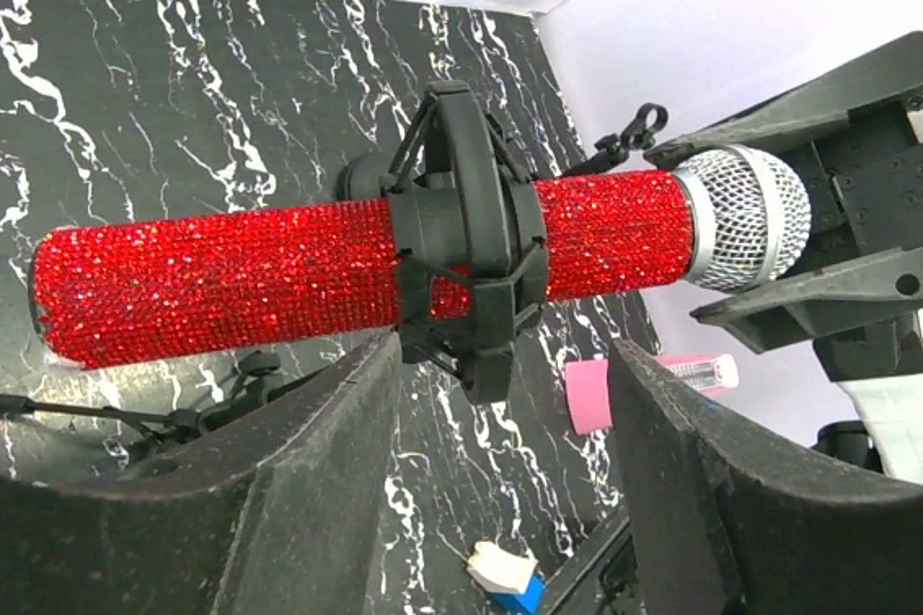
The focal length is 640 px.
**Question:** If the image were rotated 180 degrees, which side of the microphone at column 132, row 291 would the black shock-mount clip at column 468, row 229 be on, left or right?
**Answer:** left

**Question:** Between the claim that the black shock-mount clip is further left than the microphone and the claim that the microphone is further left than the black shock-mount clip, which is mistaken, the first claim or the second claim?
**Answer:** the first claim

